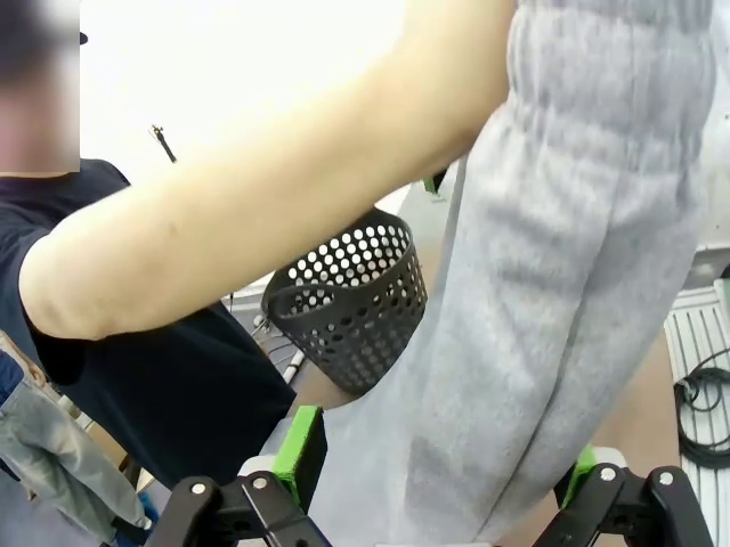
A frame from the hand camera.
pixel [178, 499] to pixel [396, 254] straight line (feet) = 2
closest to lens, pixel [100, 125] or pixel [178, 499] = pixel [178, 499]
further back: pixel [149, 98] or pixel [333, 30] = pixel [149, 98]
more distant of pixel [396, 254] / pixel [91, 45] = pixel [91, 45]
camera range to pixel [293, 374] (feet) = 7
Euclidean pixel [333, 30]–pixel [100, 125] (feet) = 6
